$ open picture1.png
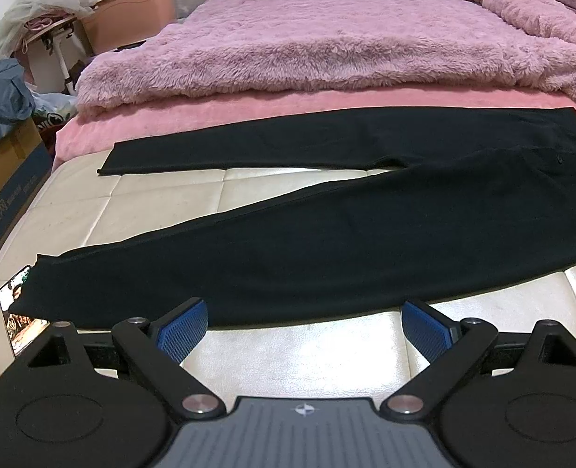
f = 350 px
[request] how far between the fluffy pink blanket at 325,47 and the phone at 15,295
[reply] About 25.7 inches, straight-line.
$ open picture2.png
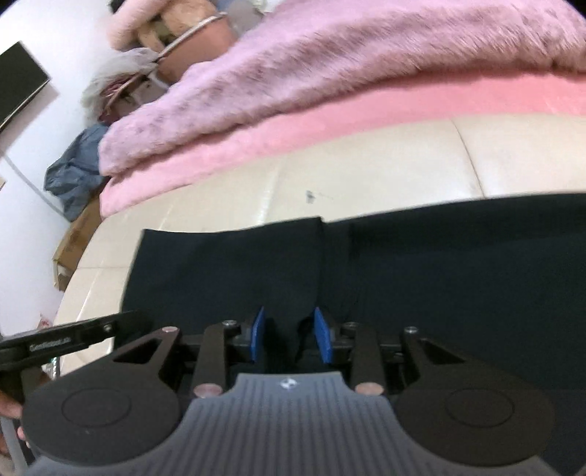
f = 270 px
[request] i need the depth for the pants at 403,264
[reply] I'd estimate 5.7 inches.
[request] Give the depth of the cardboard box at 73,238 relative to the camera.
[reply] 39.1 inches from the camera.
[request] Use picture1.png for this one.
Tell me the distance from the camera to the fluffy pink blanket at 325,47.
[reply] I'd estimate 22.8 inches.
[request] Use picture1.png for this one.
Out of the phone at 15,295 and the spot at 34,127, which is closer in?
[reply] That would be the phone at 15,295.
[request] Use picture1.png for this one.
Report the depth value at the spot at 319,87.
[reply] The depth is 24.0 inches.
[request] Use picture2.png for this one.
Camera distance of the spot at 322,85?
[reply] 11.5 inches from the camera.
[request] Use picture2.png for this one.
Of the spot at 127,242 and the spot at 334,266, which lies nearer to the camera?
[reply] The spot at 334,266 is closer.
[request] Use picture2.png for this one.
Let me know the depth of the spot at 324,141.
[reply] Around 11.1 inches.
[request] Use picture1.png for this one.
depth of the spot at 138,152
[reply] Roughly 22.6 inches.
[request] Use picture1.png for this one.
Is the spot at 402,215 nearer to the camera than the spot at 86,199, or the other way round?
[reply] The spot at 402,215, I think.
